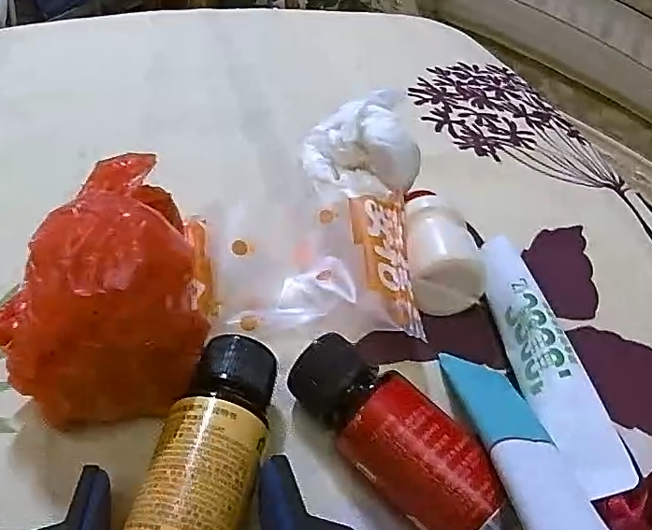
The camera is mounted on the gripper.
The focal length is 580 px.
Prompt: Where in the image do you see a black cap, and how far from the camera (in inches)?
Response: (329, 379), 5in

Prompt: Give me the depth of point (282, 261). Answer in inches. No need to be exact.
Response: I'd say 6in.

Prompt: point (452, 363) or point (568, 12) nearer to camera
Response: I'd say point (452, 363).

Prompt: Is a crumpled red plastic bag visible?
Response: yes

